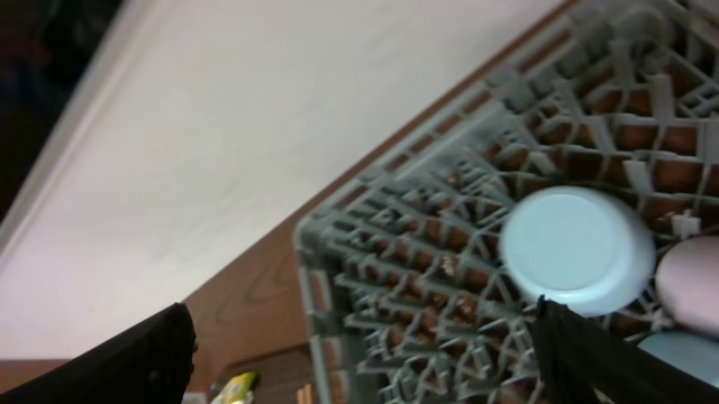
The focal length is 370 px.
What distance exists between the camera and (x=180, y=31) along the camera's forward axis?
385mm

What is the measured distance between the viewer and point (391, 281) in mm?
496

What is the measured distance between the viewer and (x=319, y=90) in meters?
0.482

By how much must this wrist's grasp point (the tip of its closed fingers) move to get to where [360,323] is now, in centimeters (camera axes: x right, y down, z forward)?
(0.5, 13.3, 40.2)

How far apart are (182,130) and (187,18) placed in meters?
0.160

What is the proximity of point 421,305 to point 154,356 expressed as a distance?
406 millimetres

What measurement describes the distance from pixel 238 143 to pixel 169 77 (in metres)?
0.129

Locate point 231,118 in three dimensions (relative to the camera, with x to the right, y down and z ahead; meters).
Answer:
(-0.167, -0.110, 0.489)

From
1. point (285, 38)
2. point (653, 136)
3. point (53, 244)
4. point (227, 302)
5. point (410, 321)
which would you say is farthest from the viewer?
point (227, 302)

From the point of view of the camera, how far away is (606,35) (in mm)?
367

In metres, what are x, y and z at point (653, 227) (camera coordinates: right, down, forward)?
(0.268, 0.024, 0.325)

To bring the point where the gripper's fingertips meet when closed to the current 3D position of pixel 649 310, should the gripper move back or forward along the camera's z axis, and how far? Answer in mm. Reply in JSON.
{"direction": "forward", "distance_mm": 203}

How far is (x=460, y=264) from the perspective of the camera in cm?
43.4

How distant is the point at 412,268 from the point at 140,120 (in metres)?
0.399

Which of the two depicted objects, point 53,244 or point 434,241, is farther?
point 53,244

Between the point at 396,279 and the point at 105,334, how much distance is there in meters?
0.918

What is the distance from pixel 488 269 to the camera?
40.8 centimetres

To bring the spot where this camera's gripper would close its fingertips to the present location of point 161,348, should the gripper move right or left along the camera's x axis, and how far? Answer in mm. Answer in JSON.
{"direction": "left", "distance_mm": 44}

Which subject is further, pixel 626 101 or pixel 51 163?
pixel 51 163

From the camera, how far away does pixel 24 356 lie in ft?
3.170

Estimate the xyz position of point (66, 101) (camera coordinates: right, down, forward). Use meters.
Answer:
(-0.360, -0.123, 0.449)

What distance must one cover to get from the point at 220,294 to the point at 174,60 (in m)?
0.544

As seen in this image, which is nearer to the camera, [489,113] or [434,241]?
[489,113]

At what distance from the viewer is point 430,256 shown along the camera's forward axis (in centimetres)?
46.8

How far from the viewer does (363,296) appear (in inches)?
20.48

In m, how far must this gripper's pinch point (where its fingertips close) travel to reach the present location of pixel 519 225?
0.268

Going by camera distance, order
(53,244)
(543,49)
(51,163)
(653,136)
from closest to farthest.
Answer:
(653,136) → (543,49) → (51,163) → (53,244)
